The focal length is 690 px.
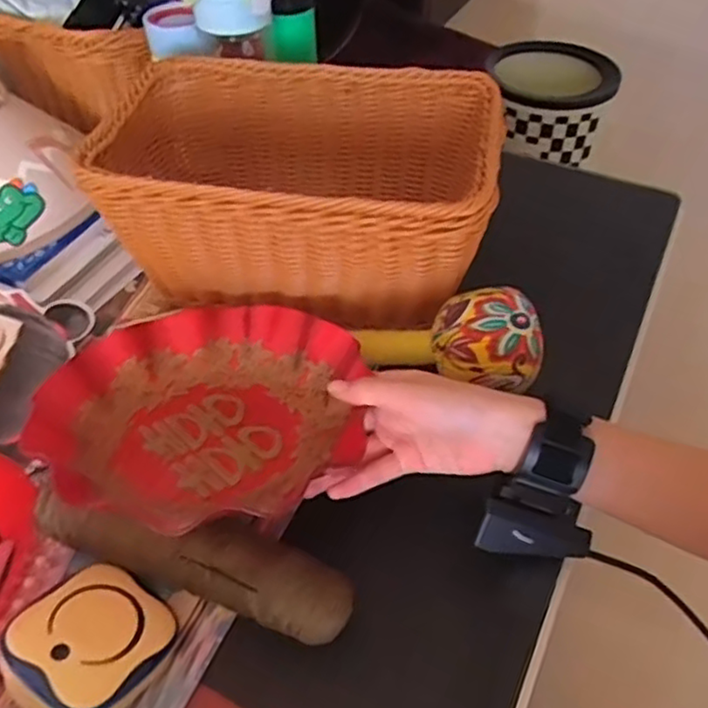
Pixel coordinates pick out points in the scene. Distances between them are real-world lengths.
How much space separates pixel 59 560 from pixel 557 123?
0.916 meters

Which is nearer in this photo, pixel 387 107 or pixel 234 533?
pixel 234 533

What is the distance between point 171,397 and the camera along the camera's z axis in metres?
0.489

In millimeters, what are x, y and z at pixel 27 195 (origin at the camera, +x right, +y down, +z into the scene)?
(-279, -136, 585)

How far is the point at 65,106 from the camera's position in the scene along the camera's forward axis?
2.323 feet

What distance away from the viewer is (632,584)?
595mm

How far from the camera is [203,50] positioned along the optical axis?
0.603 m

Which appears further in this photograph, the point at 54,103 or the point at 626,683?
the point at 54,103

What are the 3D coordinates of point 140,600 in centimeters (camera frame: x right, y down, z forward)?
(-12.1, 13.9, 39.7)

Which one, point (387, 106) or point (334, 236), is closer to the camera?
point (334, 236)

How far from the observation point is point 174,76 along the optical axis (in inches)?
22.72

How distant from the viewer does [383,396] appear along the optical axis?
40.6 centimetres

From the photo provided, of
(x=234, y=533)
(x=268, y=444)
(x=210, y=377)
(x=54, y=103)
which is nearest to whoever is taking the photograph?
(x=234, y=533)

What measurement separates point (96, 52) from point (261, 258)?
11.84 inches

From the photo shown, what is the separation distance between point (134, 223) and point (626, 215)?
21.09 inches

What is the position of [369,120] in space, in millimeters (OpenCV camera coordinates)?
(14, -205, 593)

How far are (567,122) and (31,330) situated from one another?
839 mm

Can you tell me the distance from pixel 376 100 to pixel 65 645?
45.7cm

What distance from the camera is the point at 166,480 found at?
423 mm

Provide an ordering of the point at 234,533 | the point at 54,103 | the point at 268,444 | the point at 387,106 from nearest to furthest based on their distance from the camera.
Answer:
the point at 234,533, the point at 268,444, the point at 387,106, the point at 54,103

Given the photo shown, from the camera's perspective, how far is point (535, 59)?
3.796 feet

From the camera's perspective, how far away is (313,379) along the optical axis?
0.479m

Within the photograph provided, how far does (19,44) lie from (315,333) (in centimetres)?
44.5
